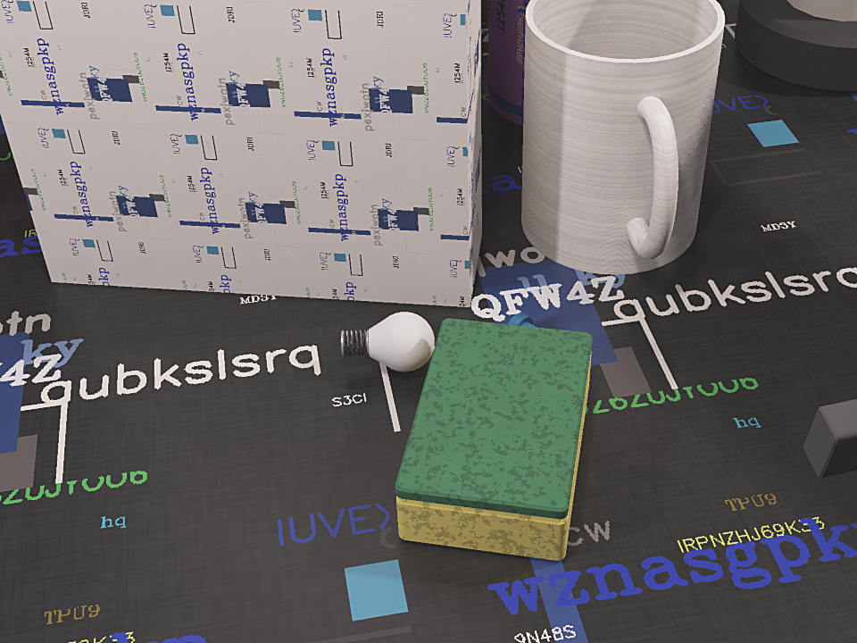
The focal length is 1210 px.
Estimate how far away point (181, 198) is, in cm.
54.2
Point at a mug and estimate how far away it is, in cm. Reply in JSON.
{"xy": [614, 127], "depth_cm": 52.4}
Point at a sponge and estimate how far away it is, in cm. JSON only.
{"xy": [496, 439], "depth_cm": 45.6}
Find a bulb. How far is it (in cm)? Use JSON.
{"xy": [393, 342], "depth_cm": 51.4}
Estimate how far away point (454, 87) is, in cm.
48.6
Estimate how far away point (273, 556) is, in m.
0.46
